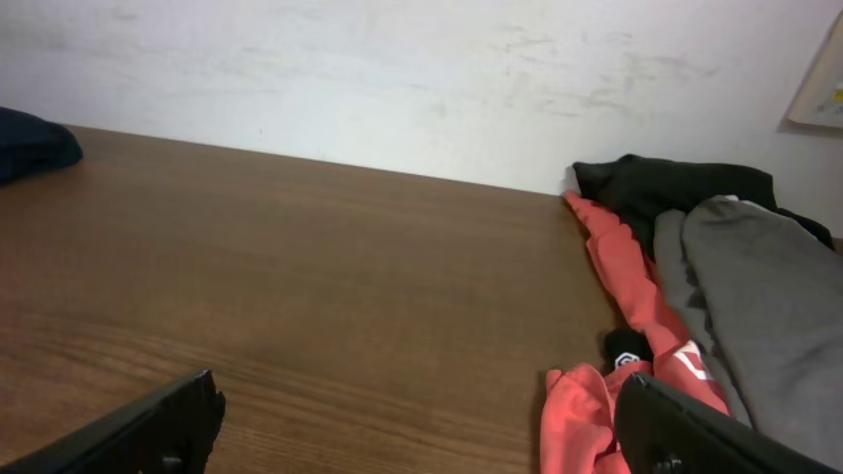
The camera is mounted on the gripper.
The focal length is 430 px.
up/down move to align with the red garment near (581,452) (tool frame) ... Down by 0.147 m.
the red garment near (581,452) left/right from fingers ... Right by 0.095 m.
end effector to the red garment near (581,452) axial ... 0.102 m.
